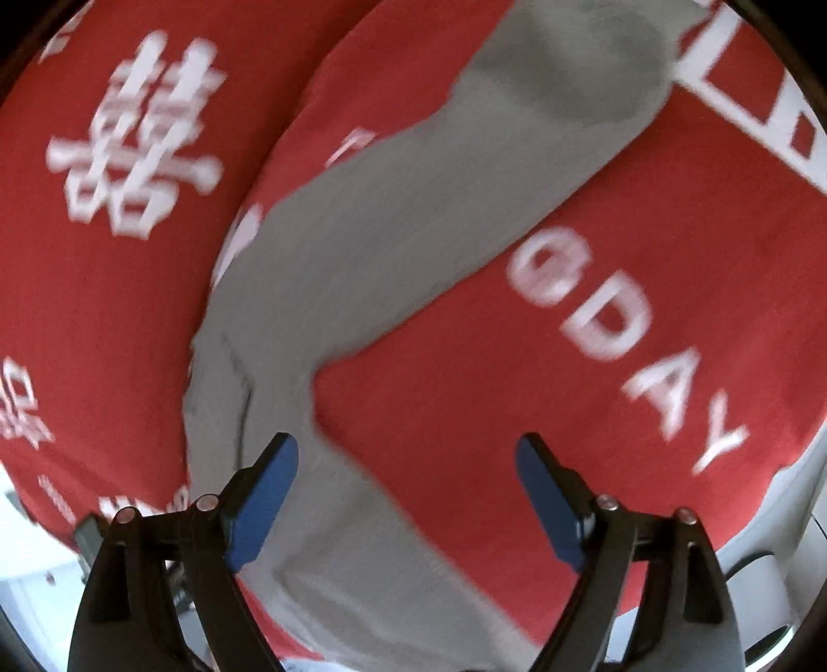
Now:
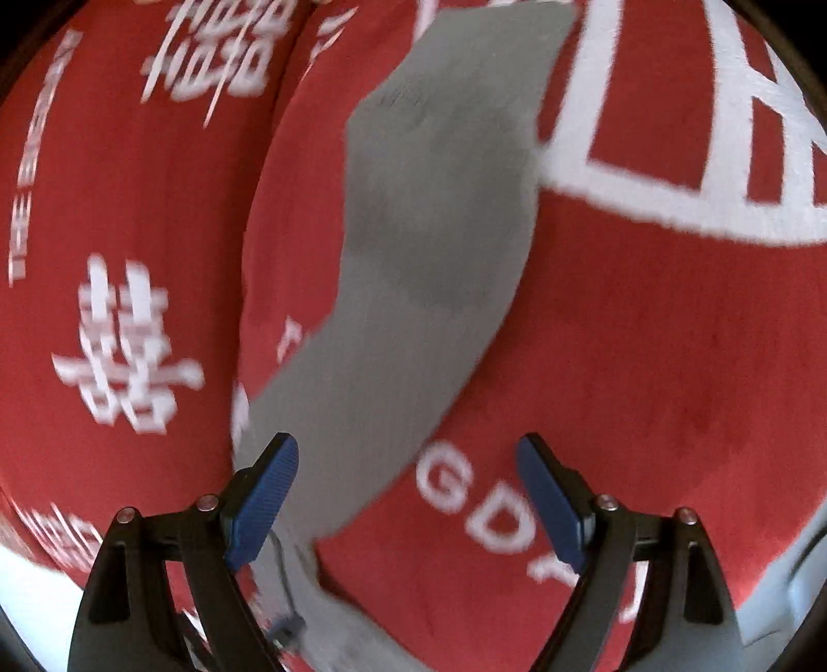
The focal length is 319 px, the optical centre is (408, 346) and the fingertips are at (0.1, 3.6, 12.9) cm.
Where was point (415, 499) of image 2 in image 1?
[503, 288]
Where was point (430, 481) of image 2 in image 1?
[533, 265]
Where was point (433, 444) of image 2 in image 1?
[543, 231]
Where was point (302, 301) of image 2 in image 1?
[383, 113]
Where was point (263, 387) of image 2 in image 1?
[287, 198]
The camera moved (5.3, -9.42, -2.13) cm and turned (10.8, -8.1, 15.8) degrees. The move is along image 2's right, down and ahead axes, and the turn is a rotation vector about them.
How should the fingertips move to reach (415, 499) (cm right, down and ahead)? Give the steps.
Match in image 1: (503, 288)
Lens distortion: too large to triangulate
Depth: about 14.8 cm
Right of the camera: about 0.4 cm
Down from the camera: about 7.7 cm
Offset = (right, down, depth) - fingertips = (0.4, 7.7, 14.8) - (0.1, 3.6, 12.9) = (0.3, 4.1, 1.9) cm
Is that point where the fingertips would close? no
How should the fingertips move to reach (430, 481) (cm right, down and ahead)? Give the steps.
Match in image 1: (533, 265)
Lens distortion: too large to triangulate
Depth: about 14.3 cm
Right of the camera: about 1.1 cm
Down from the camera: about 6.4 cm
Offset = (right, down, depth) - fingertips = (1.1, 6.4, 14.3) - (0.1, 3.6, 12.9) = (1.0, 2.8, 1.4) cm
Is that point where the fingertips would close? no
